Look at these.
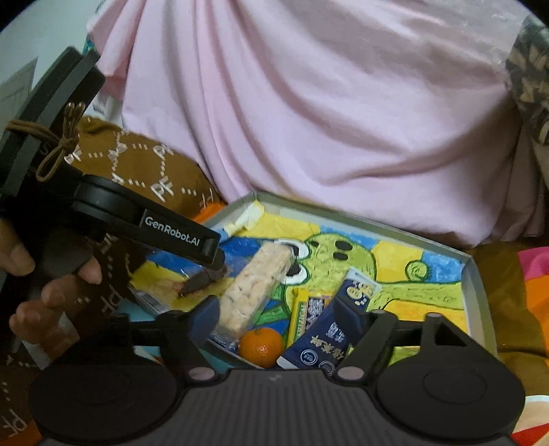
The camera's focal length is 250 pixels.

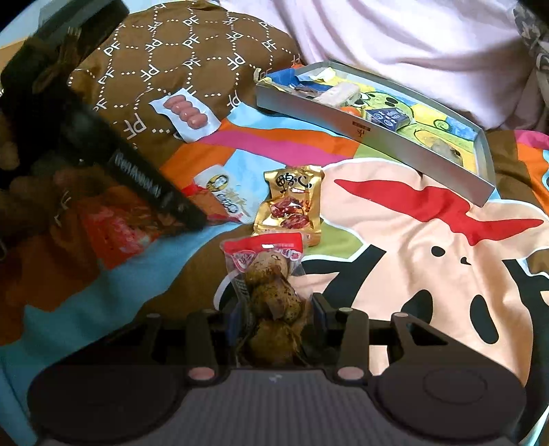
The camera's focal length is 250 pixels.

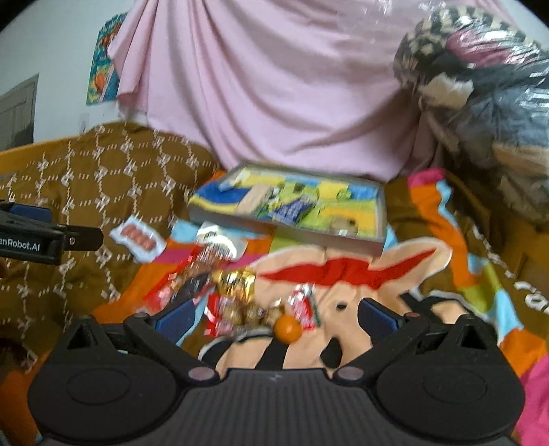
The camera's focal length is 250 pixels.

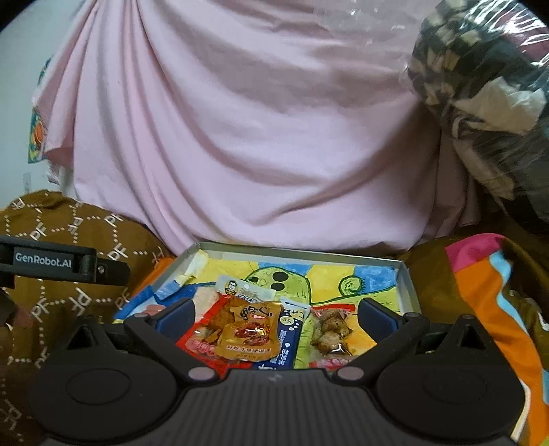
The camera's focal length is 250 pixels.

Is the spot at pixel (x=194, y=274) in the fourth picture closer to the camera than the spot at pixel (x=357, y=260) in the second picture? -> No.
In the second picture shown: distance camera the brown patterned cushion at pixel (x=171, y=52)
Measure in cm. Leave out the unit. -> 31.3
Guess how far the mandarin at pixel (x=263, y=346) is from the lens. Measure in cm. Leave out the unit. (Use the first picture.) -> 17.5
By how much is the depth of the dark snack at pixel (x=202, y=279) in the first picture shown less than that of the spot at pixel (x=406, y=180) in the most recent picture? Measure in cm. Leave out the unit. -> 17.7
